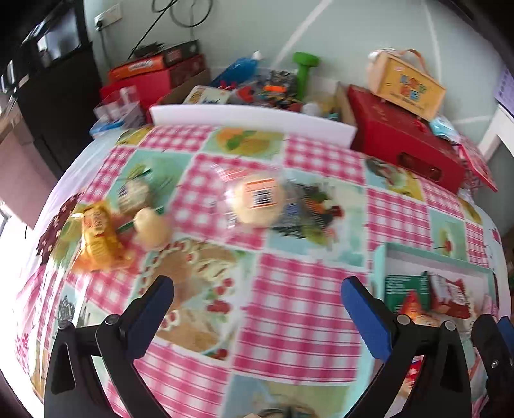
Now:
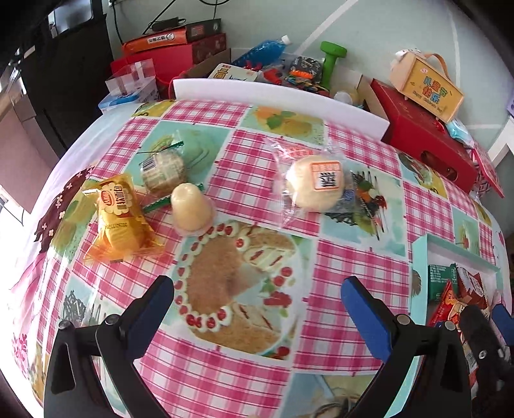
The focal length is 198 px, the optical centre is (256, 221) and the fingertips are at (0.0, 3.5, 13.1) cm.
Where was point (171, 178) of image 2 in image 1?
[139, 203]
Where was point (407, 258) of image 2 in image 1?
[366, 268]
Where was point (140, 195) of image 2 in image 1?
[116, 217]
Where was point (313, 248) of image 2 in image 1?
[255, 261]
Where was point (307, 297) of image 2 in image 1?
[245, 306]
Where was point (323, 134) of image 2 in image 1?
[279, 150]
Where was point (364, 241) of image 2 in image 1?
[314, 253]
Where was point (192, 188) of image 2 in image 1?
[150, 212]
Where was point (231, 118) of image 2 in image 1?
[195, 142]
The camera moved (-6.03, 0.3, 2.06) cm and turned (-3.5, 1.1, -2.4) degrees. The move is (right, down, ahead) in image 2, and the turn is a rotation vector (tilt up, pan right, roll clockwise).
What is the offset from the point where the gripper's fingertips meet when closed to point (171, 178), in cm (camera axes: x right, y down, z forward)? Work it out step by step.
Same point in image 1: (139, 203)
Lens distortion: too large to triangulate
Depth ≈ 18.6 cm
Right of the camera ≈ -8.6 cm
Down from the camera ≈ -4.4 cm
From the fingertips = (right, down, depth) − fingertips = (-8.6, -4.4, 18.6) − (0.0, 3.5, 13.1) = (-8.6, -7.9, 5.5) cm
Between the fingers? no
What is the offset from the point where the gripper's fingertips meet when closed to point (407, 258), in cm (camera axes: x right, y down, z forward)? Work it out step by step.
Same point in image 1: (366, 268)
Lens distortion: too large to triangulate
Depth ≈ 18.2 cm
Right of the camera ≈ 18.1 cm
Down from the camera ≈ 4.4 cm
From the fingertips = (right, down, depth) − fingertips = (18.1, 4.4, 18.2) − (0.0, 3.5, 13.1) = (18.1, 0.9, 5.1) cm
Between the fingers? no
